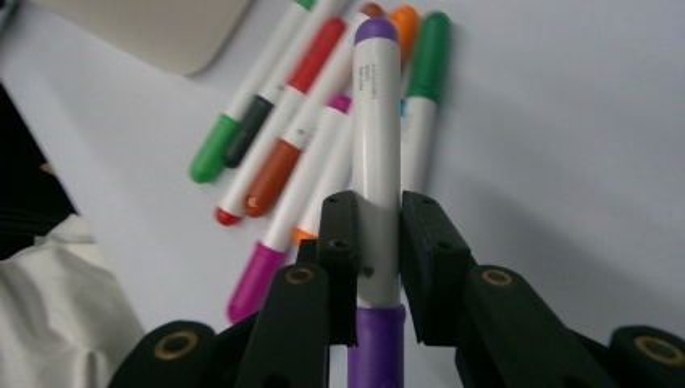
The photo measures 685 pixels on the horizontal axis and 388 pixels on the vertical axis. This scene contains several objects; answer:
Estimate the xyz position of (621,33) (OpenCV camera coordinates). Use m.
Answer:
(0.117, -0.067, 0.146)

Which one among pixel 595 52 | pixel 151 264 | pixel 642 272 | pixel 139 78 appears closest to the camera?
pixel 642 272

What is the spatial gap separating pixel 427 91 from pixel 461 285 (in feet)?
0.40

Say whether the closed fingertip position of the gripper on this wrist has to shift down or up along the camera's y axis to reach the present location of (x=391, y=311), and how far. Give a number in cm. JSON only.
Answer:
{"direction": "down", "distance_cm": 2.5}

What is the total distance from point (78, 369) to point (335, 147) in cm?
32.6

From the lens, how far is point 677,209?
5.03 inches

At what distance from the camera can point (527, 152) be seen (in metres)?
0.15

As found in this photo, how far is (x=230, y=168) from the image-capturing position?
22.6cm

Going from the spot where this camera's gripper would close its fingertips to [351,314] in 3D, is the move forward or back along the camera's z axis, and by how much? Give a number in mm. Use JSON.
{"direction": "back", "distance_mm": 34}

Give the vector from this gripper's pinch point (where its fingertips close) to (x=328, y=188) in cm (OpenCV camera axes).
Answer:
(-1.6, -1.0, 7.3)

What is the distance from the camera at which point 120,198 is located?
10.92 inches

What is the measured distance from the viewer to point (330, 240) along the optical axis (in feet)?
0.26

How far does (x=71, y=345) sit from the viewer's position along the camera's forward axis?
32.9 centimetres

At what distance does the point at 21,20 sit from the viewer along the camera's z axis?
16.76 inches

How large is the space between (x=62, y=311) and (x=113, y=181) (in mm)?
165

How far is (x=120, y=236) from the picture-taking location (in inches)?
10.57

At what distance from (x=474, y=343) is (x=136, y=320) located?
0.37 meters

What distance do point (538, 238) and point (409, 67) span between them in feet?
0.35

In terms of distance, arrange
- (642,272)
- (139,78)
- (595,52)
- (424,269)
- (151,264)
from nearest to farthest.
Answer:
(424,269) → (642,272) → (595,52) → (151,264) → (139,78)

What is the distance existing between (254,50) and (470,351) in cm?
23.2

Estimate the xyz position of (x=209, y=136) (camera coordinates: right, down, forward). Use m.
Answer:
(-0.086, -0.037, 0.228)

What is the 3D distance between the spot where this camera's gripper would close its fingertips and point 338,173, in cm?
7.6

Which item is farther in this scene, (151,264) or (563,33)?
(151,264)

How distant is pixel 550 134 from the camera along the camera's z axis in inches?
5.99

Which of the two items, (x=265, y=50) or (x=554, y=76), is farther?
(x=265, y=50)

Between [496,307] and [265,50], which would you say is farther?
[265,50]

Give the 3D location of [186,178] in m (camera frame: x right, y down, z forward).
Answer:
(-0.110, -0.011, 0.248)
